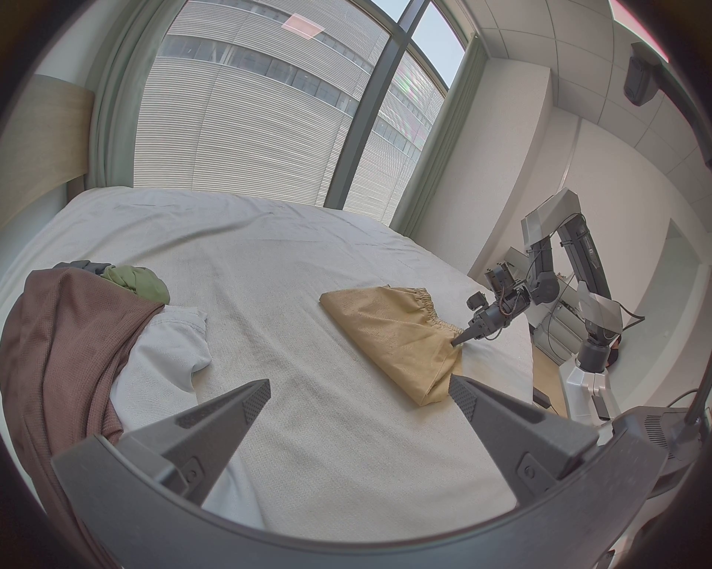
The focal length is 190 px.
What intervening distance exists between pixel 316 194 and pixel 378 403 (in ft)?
4.82

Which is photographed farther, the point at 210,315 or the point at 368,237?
the point at 368,237

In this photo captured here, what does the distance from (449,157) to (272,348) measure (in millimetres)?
2381

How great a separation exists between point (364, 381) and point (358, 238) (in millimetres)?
710

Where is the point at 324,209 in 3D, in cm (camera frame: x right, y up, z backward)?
(-21.3, 51.4, -124.3)

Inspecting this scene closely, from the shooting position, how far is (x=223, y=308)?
0.876 ft

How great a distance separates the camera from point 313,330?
306mm

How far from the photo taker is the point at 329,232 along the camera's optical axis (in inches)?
30.95

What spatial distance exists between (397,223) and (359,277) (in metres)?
1.53

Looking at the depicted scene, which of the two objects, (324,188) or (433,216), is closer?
(324,188)

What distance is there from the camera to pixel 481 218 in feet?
5.49

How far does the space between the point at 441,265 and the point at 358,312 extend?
2.915ft

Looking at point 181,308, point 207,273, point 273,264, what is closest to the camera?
point 181,308

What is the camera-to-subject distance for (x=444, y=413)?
24.4 centimetres

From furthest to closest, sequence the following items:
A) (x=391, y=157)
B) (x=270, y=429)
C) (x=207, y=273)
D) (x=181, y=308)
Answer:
(x=391, y=157), (x=207, y=273), (x=181, y=308), (x=270, y=429)

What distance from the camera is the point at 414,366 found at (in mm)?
263

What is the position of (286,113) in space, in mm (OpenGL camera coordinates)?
(-428, 1067, -904)

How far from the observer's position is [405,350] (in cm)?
28.3

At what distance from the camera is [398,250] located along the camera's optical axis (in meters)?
0.95

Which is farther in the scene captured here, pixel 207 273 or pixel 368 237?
pixel 368 237

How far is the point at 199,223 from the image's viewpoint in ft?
1.48

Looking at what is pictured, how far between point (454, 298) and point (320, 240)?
0.53 metres

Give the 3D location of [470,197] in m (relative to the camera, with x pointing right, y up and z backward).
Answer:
(1.180, 0.910, -1.703)
